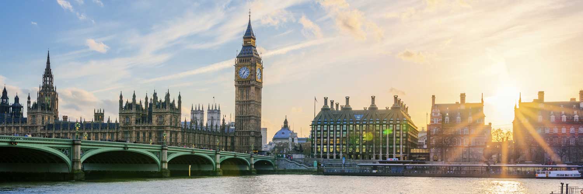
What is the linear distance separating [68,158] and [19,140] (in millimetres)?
9586

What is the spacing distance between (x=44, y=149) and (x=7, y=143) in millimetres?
5012

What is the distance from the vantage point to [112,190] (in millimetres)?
73812

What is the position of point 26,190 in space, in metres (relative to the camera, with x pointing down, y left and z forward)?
(9.60, 27.21, 69.88)

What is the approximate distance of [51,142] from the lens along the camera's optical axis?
76.2 meters

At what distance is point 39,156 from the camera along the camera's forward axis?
3145 inches

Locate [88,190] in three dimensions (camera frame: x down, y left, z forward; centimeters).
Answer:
(987, 2135, 7150)

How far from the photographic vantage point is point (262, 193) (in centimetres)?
7975

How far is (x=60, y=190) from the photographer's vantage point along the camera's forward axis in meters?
69.9

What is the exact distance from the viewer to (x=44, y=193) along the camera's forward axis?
66.8 meters

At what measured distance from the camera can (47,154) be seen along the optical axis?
78.4m

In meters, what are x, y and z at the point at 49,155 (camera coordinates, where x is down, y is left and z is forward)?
(6.75, 28.08, 79.06)

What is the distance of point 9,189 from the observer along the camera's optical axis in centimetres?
7044

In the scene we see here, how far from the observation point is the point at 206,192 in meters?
78.5
